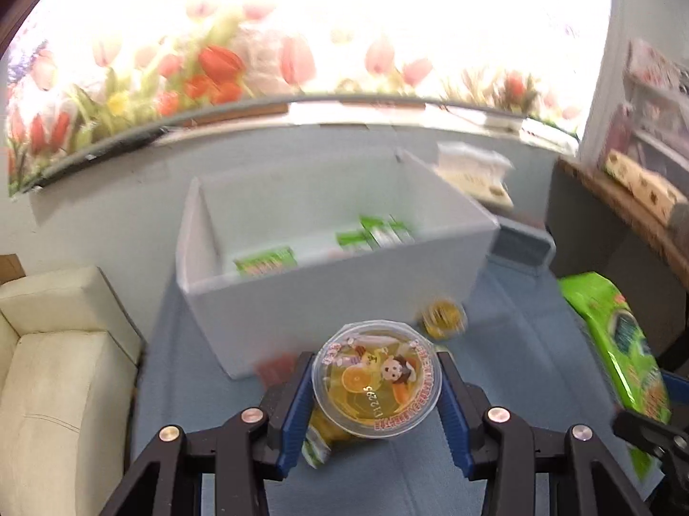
Prompt: Which of the two, the blue worktop at (x=420, y=501) or the round jelly cup at (x=376, y=378), is further from the camera?
Response: The blue worktop.

Prompt: I'm wondering how far the small round yellow snack at (x=442, y=318) is from the blue worktop at (x=420, y=501). Roughly is fine. Don't use digits.
Response: Seven inches.

Prompt: Can you tell me which is farther away, the tulip mural at (x=214, y=73) or the white open box at (x=333, y=306)?
Response: The tulip mural.

Prompt: Could a parallel gripper set to 0.8 inches close around the small round yellow snack at (x=442, y=318)? (yes/no)
Response: No.

